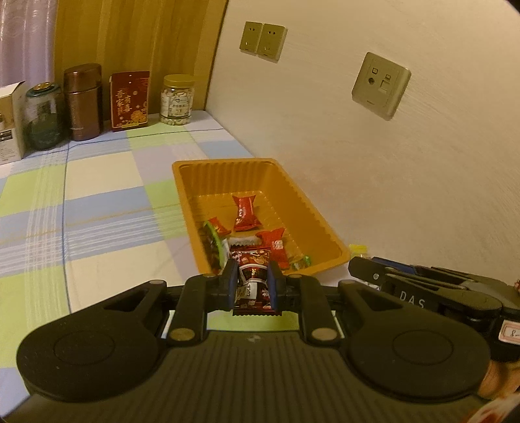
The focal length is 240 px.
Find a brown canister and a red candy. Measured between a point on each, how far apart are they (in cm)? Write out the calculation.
Brown canister: at (82, 81), depth ≈ 43.5 cm
Red candy: at (246, 221), depth ≈ 41.9 cm
Gap in the image plane ≈ 53.3 cm
Depth gap = 43.5 - 41.9 = 1.6 cm
Total distance = sqrt(gap in the image plane^2 + depth gap^2) = sqrt(53.3^2 + 1.6^2) = 53.3 cm
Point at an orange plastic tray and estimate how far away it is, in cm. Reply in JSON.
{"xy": [206, 184], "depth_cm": 46.3}
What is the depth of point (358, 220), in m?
0.420
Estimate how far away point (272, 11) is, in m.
0.451
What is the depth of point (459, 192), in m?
0.255
